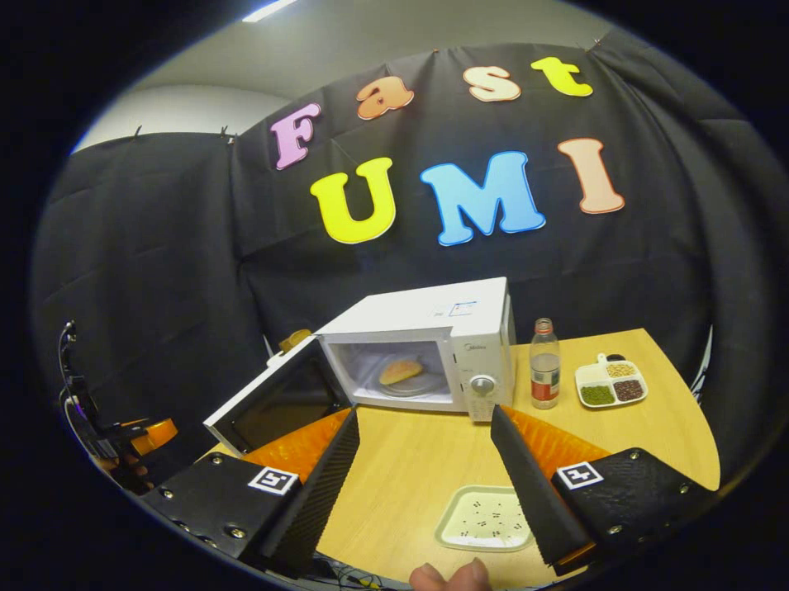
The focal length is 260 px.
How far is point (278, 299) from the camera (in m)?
0.98
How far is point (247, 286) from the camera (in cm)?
100.1
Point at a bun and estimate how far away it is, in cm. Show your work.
Location: (401, 371)
Edge pixels: (379, 377), (419, 364)
Size in pixels = √((419 − 379)² + (377 − 364)²) = 42 px
True size ≈ 11.2 cm
Distance = focal length × true size / size in pixels = 260 × 11.2 / 42 = 69.3 cm
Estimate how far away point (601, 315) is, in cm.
65.3
